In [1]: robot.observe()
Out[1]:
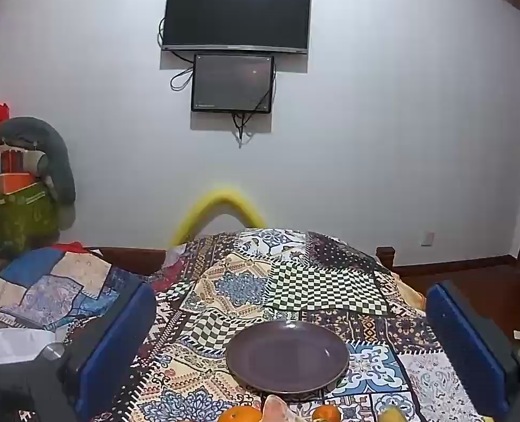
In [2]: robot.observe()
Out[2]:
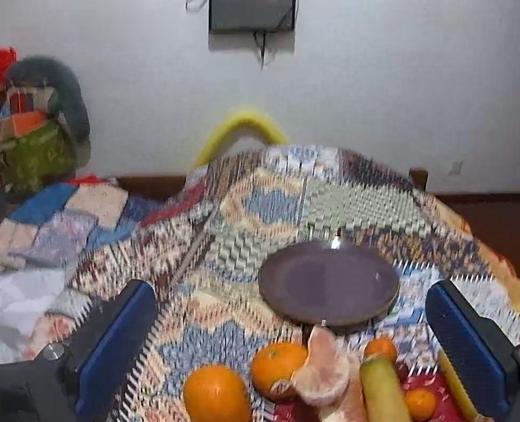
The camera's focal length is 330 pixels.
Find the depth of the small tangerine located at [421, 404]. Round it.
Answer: 23cm
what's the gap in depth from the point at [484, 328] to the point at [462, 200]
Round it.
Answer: 173cm
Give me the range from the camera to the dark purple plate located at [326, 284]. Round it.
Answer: 44cm
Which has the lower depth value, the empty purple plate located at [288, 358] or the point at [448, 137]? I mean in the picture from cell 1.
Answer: the empty purple plate located at [288, 358]
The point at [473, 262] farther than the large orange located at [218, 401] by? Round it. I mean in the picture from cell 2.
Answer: 24cm
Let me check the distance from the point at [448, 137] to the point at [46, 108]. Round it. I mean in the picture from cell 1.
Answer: 235cm
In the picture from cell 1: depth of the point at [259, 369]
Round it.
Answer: 47cm
